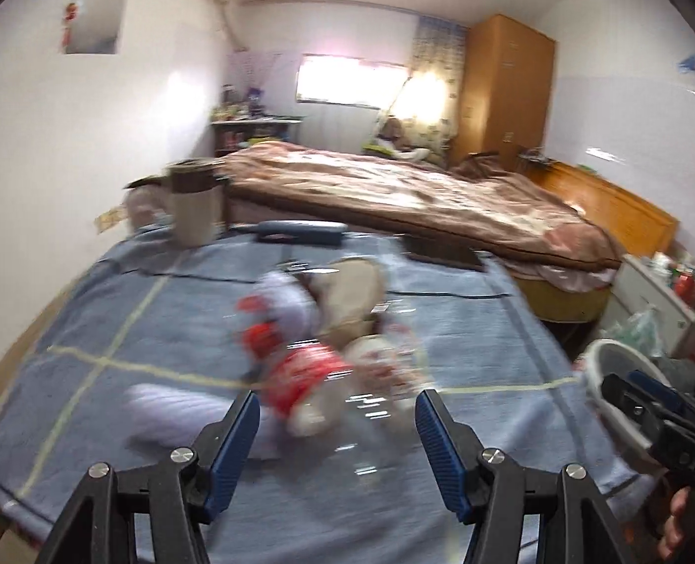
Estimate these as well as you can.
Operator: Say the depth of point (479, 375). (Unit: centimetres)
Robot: Approx. 27.3 centimetres
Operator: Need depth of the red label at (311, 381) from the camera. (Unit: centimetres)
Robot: Approx. 17.6 centimetres
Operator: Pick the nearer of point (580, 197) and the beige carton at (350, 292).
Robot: The beige carton at (350, 292)
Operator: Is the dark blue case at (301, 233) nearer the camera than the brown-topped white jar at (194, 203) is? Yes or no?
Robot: No
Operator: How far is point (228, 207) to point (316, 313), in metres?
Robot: Approx. 0.252 metres
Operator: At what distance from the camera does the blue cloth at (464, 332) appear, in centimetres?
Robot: Approx. 33.0 centimetres
